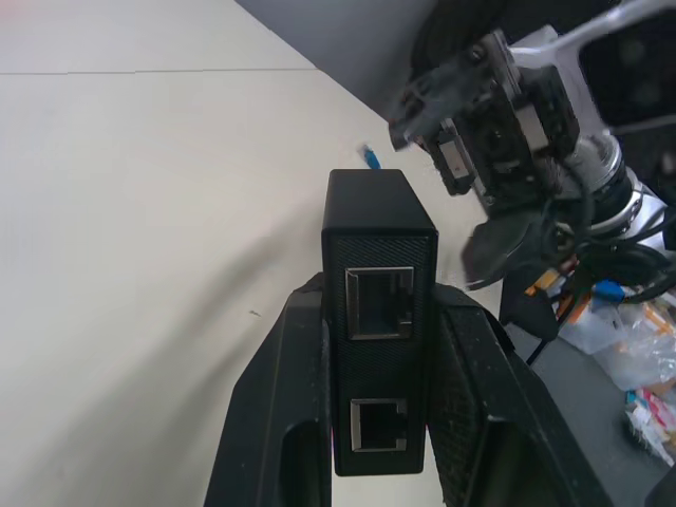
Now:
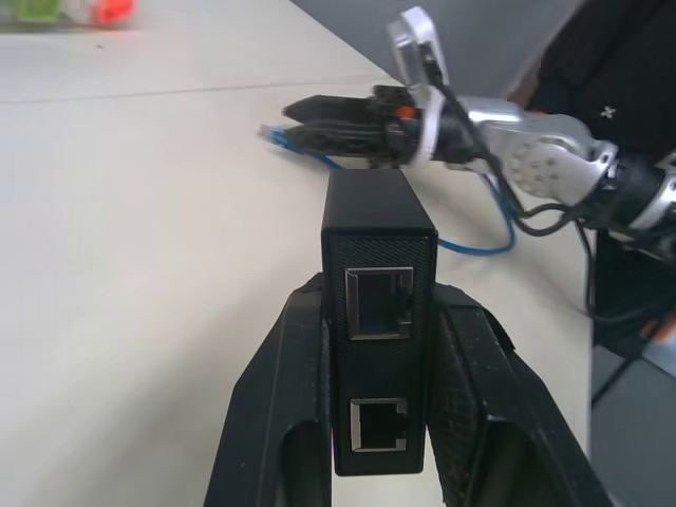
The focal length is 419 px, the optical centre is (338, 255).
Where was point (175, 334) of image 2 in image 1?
[59, 341]
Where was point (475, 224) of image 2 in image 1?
hidden
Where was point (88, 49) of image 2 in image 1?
out of view
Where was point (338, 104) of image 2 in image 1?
moved
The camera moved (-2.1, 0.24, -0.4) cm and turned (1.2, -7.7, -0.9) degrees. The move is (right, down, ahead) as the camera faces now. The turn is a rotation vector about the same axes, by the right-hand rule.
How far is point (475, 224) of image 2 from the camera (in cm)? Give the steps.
Same point in image 1: hidden, so can't triangulate
Depth ≈ 43.9 cm
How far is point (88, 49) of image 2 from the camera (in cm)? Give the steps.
Same point in image 1: out of view, so can't triangulate
Depth ≈ 35.9 cm
